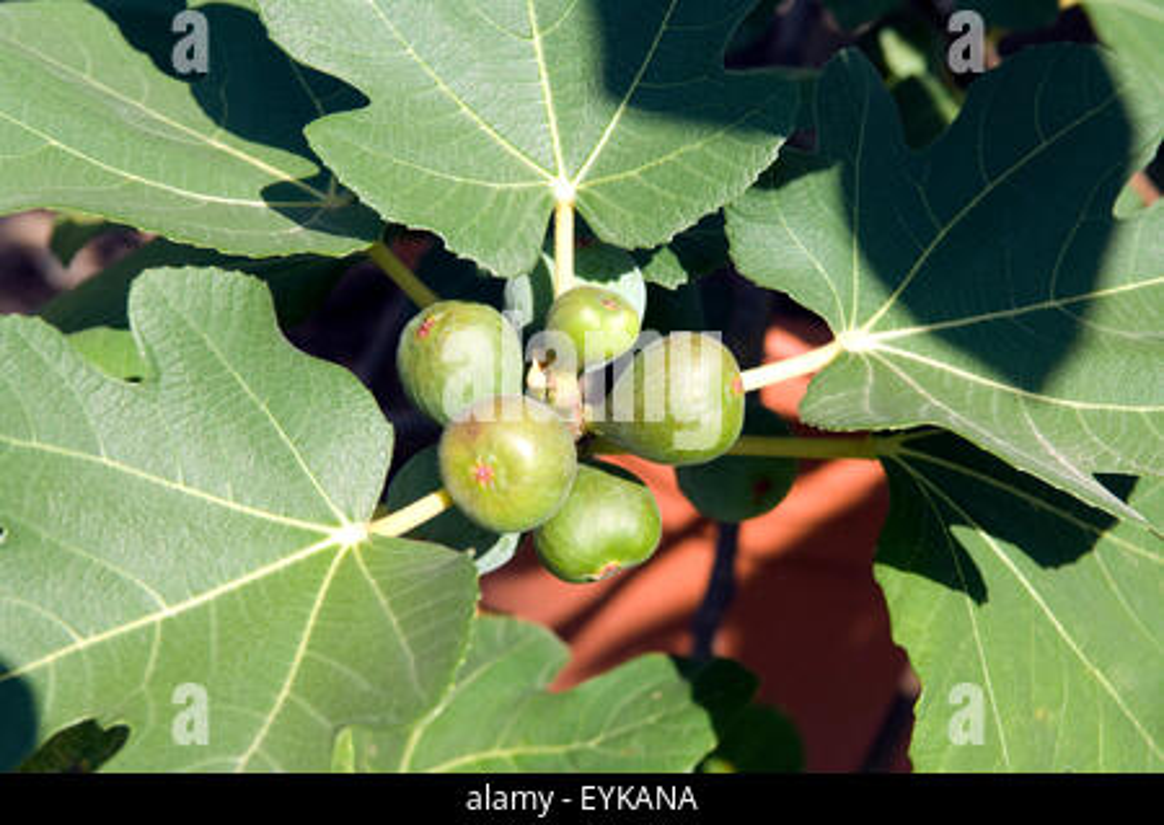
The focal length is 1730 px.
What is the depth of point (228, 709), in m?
0.506
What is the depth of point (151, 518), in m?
0.525
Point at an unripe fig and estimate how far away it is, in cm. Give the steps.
Location: (676, 402)
Endpoints: (598, 433), (738, 373)
Size in pixels = √((738 − 598)² + (433 − 373)²) = 152 px
Real size ≈ 4.5 cm
Distance = focal length × real size / size in pixels = 1730 × 4.5 / 152 = 51.2 cm
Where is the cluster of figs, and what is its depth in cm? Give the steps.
Location: (565, 420)
Endpoints: (404, 386), (722, 453)
Size in pixels = √((722 − 404)² + (453 − 386)²) = 325 px
Real size ≈ 9.7 cm
Distance = focal length × real size / size in pixels = 1730 × 9.7 / 325 = 51.6 cm
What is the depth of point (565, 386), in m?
0.538
